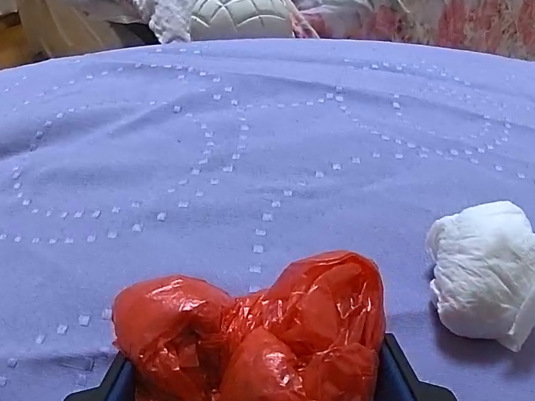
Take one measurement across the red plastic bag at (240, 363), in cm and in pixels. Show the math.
True size ≈ 5.8 cm
Edge pixels: (139, 379), (380, 343)
Apparent size = √((380 − 139)² + (379 − 343)²) = 244 px
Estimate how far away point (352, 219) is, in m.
0.171
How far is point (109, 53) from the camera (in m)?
0.277
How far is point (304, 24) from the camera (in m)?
0.398
